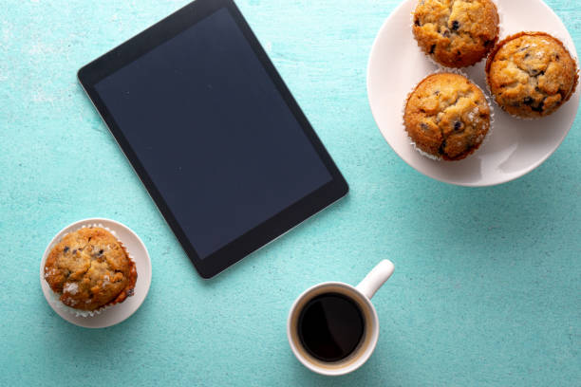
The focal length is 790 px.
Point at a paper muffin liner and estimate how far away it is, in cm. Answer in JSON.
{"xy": [58, 295], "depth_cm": 72.2}
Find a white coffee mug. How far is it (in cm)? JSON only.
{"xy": [367, 318], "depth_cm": 70.4}
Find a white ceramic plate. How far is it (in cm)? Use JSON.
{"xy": [117, 308], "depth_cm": 74.0}
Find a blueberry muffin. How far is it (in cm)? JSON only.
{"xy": [90, 269], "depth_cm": 69.5}
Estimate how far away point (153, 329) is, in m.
0.760
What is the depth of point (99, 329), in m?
0.758
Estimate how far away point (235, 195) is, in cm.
75.4
